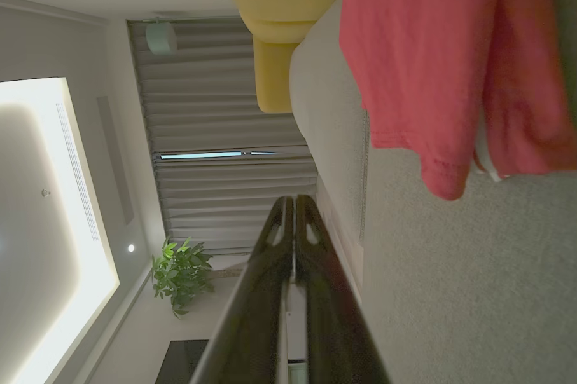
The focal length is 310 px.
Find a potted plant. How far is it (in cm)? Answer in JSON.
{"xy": [181, 267], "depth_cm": 334.5}
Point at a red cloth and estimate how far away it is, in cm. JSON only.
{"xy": [447, 36], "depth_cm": 13.4}
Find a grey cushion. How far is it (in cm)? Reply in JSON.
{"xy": [334, 130], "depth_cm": 68.8}
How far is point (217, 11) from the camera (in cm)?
293.3
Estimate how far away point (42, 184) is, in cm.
231.8
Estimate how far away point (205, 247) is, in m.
4.212
